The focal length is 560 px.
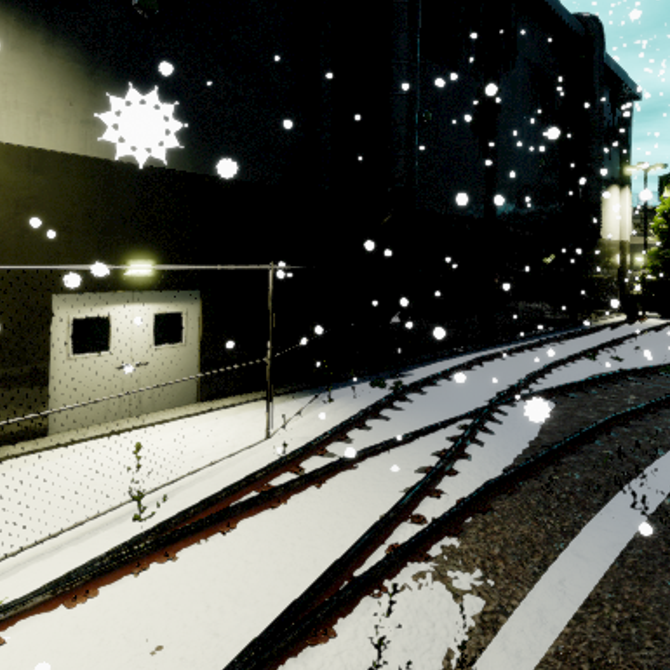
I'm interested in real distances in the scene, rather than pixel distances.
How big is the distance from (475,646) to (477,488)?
8.37ft

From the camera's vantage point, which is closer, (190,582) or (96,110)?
(190,582)

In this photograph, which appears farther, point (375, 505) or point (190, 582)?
point (375, 505)

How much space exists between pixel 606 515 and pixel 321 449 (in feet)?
13.7

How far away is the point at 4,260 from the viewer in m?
9.74

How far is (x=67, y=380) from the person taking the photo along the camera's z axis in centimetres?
1086

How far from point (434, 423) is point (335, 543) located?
13.7 ft

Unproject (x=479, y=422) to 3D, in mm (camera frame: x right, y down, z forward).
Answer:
(2697, 1545, 10302)

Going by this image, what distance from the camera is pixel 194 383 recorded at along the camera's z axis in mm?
12804

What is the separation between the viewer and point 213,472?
880 centimetres

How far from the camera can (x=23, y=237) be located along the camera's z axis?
9.89 meters

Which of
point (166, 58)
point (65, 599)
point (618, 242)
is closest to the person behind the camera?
point (65, 599)

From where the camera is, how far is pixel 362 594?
5.44 m

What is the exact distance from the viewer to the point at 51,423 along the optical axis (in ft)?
35.4

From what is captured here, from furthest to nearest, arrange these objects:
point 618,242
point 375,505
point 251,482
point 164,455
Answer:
point 618,242 > point 164,455 > point 251,482 > point 375,505

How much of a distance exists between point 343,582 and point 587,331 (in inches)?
902

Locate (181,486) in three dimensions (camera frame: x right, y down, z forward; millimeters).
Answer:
(-2044, 2013, 8370)

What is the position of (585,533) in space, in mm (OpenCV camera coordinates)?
(3088, 2378, 6904)

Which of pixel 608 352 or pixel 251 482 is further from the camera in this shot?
pixel 608 352

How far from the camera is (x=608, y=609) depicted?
5.34 m

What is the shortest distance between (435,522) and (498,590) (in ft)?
3.21

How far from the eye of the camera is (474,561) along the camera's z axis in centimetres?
612

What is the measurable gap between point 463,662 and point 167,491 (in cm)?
503
